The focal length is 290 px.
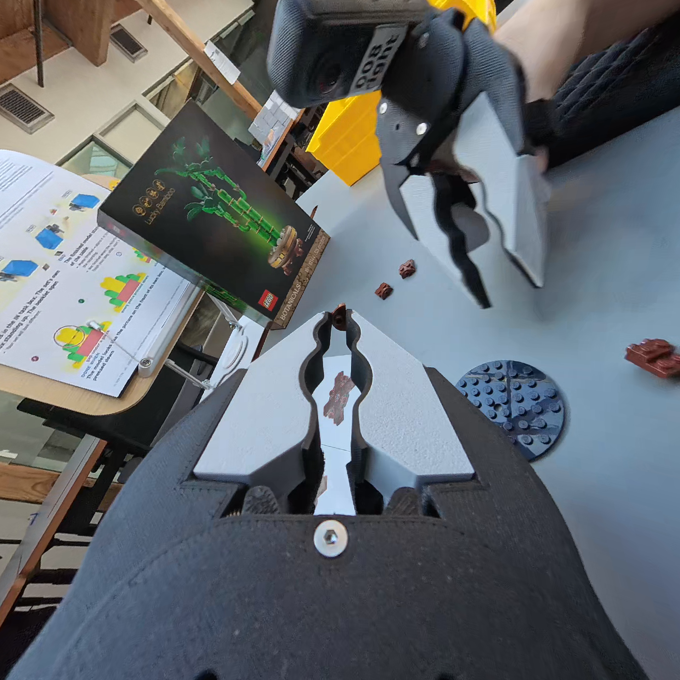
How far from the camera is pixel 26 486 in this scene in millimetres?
1808

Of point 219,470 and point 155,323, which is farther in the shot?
point 155,323

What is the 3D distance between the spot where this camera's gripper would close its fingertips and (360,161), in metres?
0.477

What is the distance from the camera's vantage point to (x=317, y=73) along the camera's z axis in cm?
14.7

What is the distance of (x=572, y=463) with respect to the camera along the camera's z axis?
0.141 metres

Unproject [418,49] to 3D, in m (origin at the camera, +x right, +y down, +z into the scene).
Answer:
(0.045, -0.167, 0.164)

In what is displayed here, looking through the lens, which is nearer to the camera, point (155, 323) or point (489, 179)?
point (489, 179)

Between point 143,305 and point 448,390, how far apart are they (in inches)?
17.78

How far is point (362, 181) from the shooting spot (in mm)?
536

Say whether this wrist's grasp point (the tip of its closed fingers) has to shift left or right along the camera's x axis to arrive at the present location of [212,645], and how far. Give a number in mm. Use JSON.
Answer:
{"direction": "left", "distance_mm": 17}

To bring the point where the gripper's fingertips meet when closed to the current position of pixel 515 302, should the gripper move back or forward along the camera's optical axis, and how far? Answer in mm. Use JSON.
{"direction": "forward", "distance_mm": 51}

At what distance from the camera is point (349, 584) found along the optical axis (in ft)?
0.147

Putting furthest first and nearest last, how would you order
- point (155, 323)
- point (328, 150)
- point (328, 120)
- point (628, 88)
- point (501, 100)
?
1. point (328, 120)
2. point (328, 150)
3. point (155, 323)
4. point (628, 88)
5. point (501, 100)

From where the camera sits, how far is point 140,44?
4424 millimetres

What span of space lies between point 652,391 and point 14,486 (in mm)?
2855

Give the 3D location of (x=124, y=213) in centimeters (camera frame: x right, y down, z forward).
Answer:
(-24.2, -14.2, 32.1)

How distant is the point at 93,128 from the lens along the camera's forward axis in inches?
146.82

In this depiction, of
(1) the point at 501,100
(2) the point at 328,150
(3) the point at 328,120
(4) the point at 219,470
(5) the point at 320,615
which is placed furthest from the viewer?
(3) the point at 328,120

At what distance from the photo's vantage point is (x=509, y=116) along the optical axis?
138mm

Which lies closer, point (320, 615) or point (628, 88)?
point (320, 615)

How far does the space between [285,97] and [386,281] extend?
0.660 ft

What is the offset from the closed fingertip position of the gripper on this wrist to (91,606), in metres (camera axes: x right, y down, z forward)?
(-0.039, 0.057, -0.107)

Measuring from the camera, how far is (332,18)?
130mm

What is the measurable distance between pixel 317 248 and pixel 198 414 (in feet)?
1.479

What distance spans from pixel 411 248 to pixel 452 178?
0.423ft

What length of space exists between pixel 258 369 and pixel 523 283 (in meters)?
0.200

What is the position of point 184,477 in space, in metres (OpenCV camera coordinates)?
(-0.035, 0.031, 0.064)
